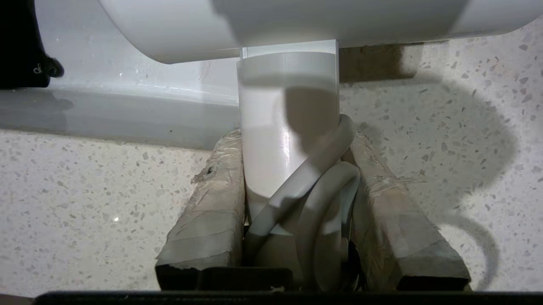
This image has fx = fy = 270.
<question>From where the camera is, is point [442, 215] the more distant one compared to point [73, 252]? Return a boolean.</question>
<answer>false</answer>
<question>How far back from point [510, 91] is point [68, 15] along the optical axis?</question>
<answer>136 mm</answer>
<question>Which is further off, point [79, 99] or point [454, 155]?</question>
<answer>point [79, 99]</answer>
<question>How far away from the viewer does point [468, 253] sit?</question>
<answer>159 mm</answer>
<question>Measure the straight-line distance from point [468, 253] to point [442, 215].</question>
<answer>28 mm</answer>
